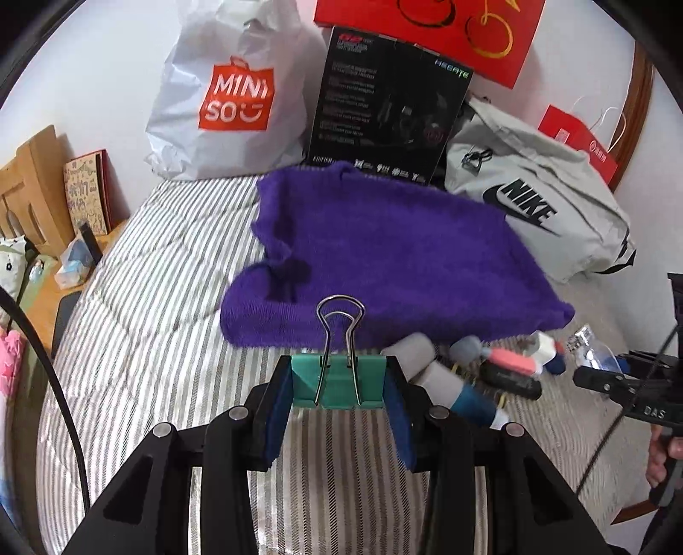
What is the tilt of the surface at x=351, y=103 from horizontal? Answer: 89 degrees
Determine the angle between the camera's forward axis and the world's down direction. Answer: 44 degrees
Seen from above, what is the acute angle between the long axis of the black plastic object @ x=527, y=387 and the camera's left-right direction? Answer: 21 degrees
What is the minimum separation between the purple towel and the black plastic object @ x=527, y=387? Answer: 2.2 centimeters
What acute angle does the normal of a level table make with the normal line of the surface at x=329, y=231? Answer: 2 degrees
